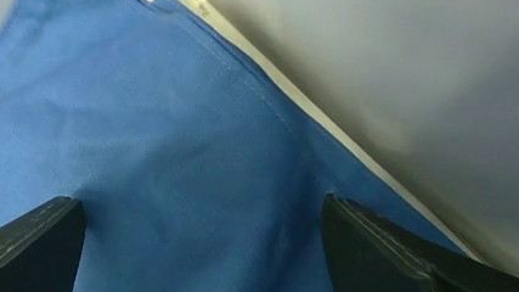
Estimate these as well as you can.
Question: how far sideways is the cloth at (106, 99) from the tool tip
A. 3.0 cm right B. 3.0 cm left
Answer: B

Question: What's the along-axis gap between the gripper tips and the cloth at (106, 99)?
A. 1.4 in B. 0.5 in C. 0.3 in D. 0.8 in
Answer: A

